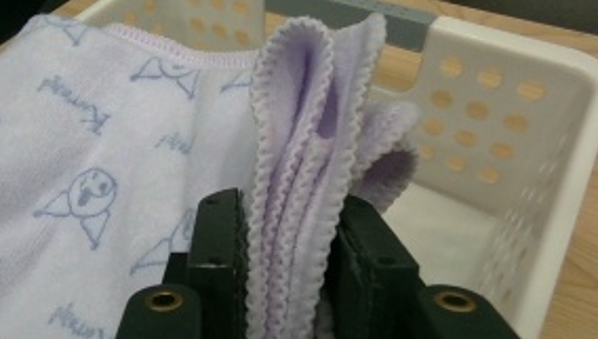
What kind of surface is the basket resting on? It is resting on a light brown surface that looks like wood.
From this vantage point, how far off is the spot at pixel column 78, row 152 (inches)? Looks like 5.8 inches.
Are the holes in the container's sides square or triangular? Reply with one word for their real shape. Round
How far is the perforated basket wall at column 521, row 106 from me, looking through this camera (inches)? Its depth is about 7.5 inches.
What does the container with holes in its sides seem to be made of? It seems to be made of plastic.
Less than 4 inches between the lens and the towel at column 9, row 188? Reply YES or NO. NO.
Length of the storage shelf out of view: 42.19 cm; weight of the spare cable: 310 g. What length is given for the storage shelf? The storage shelf's length is given as 42.19 cm.
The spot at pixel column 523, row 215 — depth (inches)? About 6.6 inches.
